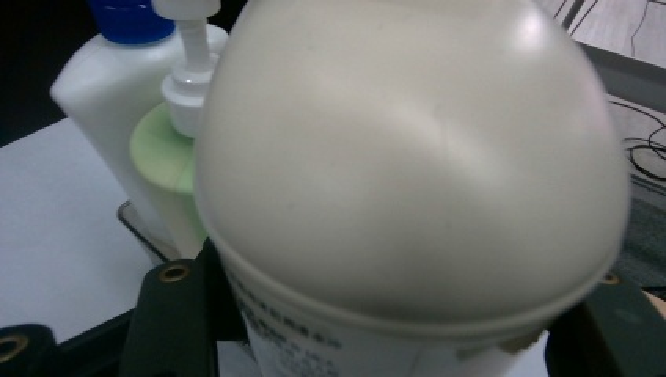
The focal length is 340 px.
(1) Quick one: the point at (68, 297) or the point at (641, 33), which is farther out from the camera? Tell me briefly.
Solution: Farther: the point at (641, 33)
(2) How much distance separates the camera from the point at (21, 302)? Measure in cm. Tell me briefly.
Solution: That's 28.7 cm.
(3) Which is the closer of the two, the point at (142, 66) or the point at (47, 192)? Tell me briefly.
Solution: It looks like the point at (142, 66) is nearer.
(4) Say the depth of the point at (66, 168). Measure in cm. Tell me briefly.
Solution: It's about 38.7 cm away.
(5) How much is the distance from the point at (80, 253) to the point at (68, 297)? Measure in cm. Tell me briefly.
Solution: It's about 4.4 cm.
(6) Estimate how far the point at (47, 192) lies from the point at (66, 168) in the physical scene. Measure in cm. Tell me briefly.
Solution: 3.5 cm or so.
(7) Straight-line distance, the point at (641, 33) to the point at (142, 66)? Measure in cm. Tell me briefly.
Solution: 206.8 cm
